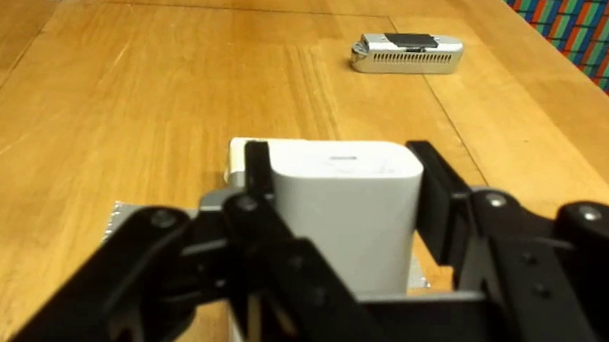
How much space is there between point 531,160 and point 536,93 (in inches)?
3.89

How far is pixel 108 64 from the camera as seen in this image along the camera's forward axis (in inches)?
14.96

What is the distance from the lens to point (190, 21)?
460mm

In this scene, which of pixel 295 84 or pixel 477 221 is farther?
pixel 295 84

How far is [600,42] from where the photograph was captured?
0.997 m

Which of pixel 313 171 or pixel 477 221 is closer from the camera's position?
pixel 477 221

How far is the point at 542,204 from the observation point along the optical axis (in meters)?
0.313

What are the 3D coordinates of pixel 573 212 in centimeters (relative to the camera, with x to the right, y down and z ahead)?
(6.1, 0.9, 12.5)

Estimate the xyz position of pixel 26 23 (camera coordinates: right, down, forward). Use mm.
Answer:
(-233, -124, 417)

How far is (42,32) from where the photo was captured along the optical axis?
0.409 m

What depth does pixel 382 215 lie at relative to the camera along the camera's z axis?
0.151 meters

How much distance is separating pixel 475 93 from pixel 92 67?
291 millimetres

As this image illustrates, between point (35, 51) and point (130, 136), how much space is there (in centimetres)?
13.9

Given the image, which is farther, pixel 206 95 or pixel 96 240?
pixel 206 95

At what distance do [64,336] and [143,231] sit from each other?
32 mm

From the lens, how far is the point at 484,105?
1.311 feet

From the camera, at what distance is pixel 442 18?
533 mm

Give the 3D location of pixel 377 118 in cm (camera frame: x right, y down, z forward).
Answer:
(5.0, -3.7, 36.7)

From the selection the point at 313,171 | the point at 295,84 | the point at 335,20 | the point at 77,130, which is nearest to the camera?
the point at 313,171

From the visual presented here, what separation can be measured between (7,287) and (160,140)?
125 mm

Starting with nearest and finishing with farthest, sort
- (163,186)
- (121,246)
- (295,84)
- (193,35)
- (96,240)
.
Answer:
1. (121,246)
2. (96,240)
3. (163,186)
4. (295,84)
5. (193,35)

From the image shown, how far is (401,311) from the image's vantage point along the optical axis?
93 millimetres

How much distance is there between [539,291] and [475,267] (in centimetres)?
2.4
